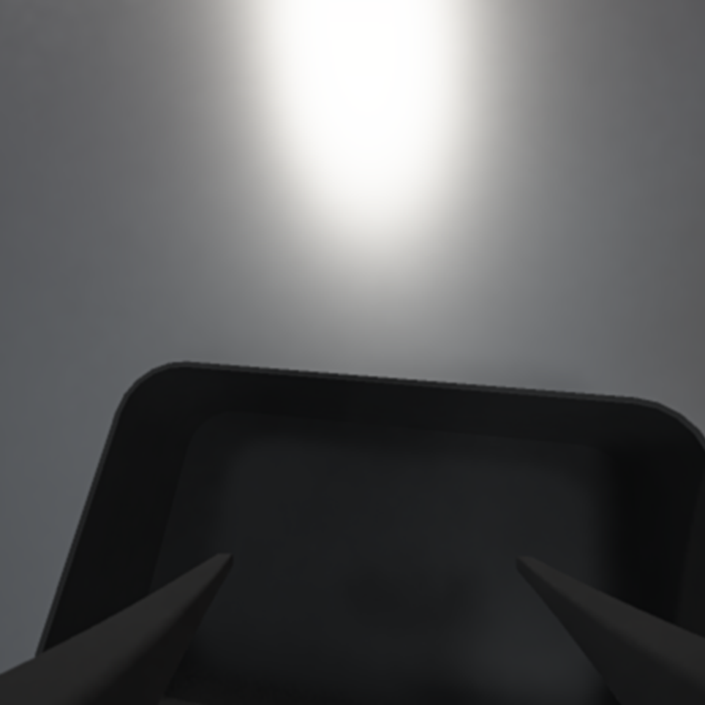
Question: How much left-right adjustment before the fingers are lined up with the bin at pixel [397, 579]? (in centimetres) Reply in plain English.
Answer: Probably 2.1 cm to the right.

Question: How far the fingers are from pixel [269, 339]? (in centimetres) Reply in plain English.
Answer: About 23.6 cm from pixel [269, 339].

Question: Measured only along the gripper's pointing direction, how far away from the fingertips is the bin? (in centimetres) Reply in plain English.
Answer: 12.9 cm more.

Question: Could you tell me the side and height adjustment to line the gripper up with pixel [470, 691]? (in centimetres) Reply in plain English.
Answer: Translate 5.8 cm to the right and 11.1 cm down.

